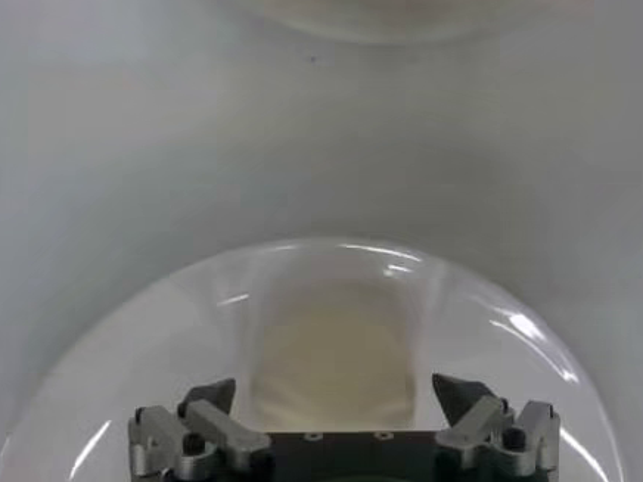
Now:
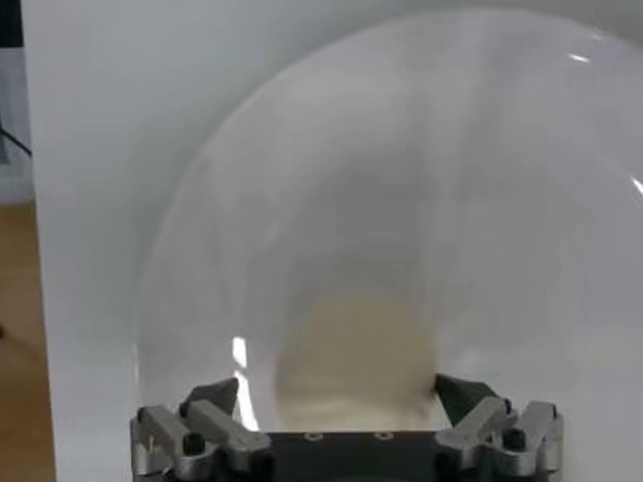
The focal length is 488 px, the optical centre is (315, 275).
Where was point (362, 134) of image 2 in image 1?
[207, 347]
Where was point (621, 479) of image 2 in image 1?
out of view
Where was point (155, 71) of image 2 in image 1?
[0, 282]
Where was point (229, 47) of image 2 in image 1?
[75, 257]
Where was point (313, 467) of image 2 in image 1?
on the gripper
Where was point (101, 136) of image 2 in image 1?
out of view
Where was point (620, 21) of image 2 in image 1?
[456, 219]
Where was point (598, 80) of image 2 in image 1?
[429, 290]
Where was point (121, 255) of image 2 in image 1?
out of view
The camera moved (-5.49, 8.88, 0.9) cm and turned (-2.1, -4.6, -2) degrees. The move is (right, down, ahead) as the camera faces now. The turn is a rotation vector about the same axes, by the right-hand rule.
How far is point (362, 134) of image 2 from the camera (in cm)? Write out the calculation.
Same point in image 1: (207, 347)
Lens distortion: small
With the camera's turn undone = (207, 347) rotated by (2.1, 4.6, 2) degrees = (246, 325)
Disparity in y = 325 - 134 = 191 px
Pixels from centre = 325 - 275 = 50 px
Depth = (focal length × move down - pixels from centre × move ahead) / disparity = (488 × 8.88 - 50 × 0.9) / 191 = (4333.44 - 45) / 191 = 4288.44 / 191 = 22.5 cm
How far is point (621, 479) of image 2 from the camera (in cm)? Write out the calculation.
Same point in image 1: out of view, so can't triangulate
Depth ≈ 25.0 cm
